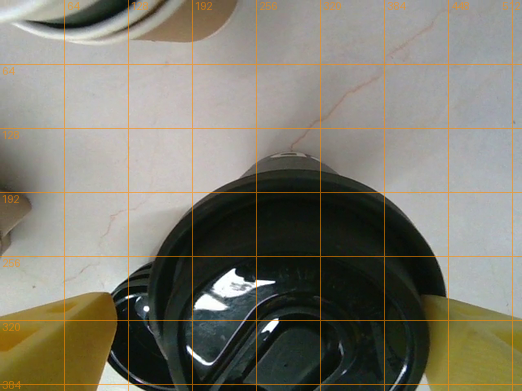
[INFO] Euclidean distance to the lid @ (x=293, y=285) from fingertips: 17 mm
